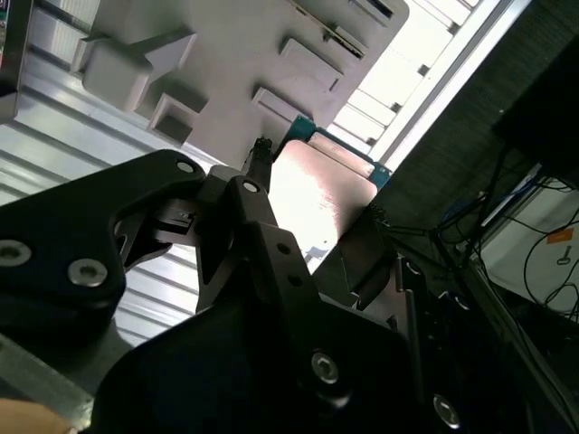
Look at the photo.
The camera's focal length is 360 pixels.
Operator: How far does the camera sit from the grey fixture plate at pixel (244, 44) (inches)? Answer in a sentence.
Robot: From where the picture was taken, the grey fixture plate at pixel (244, 44) is about 12.1 inches away.
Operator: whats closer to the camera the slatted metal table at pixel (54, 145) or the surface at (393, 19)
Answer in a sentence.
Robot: Between the slatted metal table at pixel (54, 145) and the surface at (393, 19), the one that comes first in depth is the surface at (393, 19).
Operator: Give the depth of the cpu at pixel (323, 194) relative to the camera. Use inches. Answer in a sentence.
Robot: The cpu at pixel (323, 194) has a depth from the camera of 5.7 inches.
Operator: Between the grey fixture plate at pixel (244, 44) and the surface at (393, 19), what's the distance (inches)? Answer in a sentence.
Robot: Going straight from the grey fixture plate at pixel (244, 44) to the surface at (393, 19) covers 4.9 inches.
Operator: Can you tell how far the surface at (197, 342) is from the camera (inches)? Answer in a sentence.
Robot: Relative to the camera, the surface at (197, 342) sits at a depth of 2.5 inches.
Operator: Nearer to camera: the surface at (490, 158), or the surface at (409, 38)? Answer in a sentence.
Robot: Weighing the surface at (490, 158) against the surface at (409, 38) for camera distance, the nearer is the surface at (409, 38).
